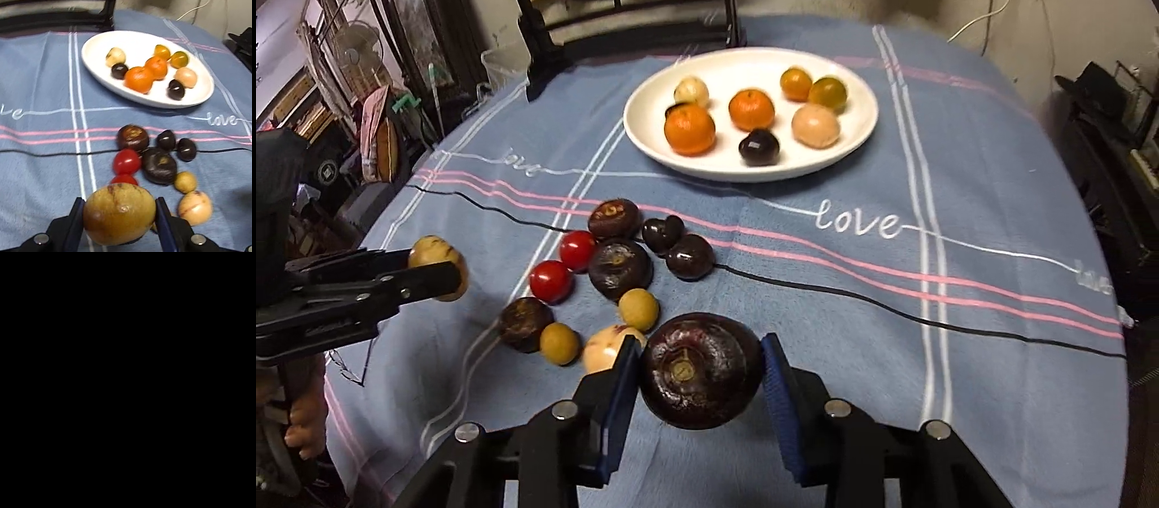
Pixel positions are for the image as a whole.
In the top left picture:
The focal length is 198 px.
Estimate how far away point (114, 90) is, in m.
0.285
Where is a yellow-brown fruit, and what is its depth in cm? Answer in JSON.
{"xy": [119, 218], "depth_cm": 9.8}
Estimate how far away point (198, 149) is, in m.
0.274
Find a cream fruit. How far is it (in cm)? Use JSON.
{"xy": [194, 208], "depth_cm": 19.5}
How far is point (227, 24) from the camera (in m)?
1.015
